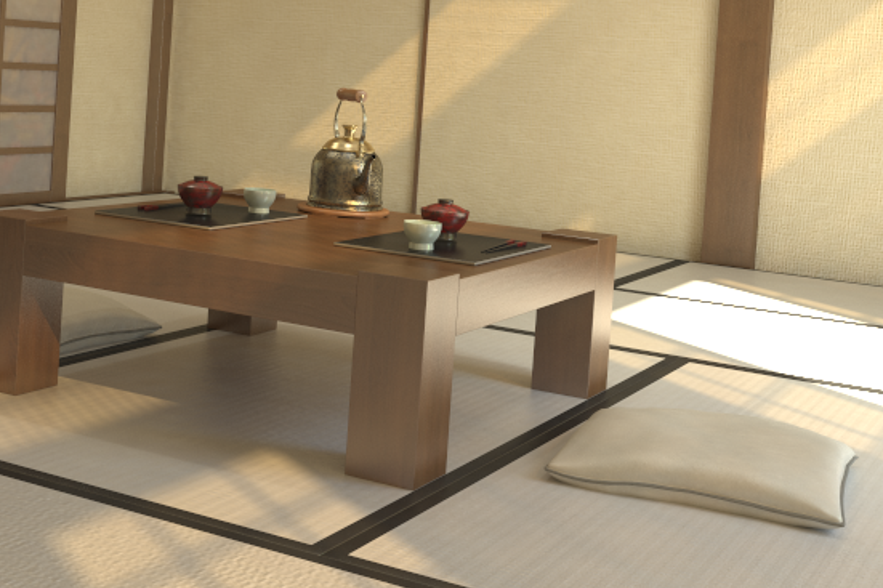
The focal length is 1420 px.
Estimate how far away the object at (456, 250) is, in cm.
287.3
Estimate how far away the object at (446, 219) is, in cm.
292.7
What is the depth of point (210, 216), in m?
3.137
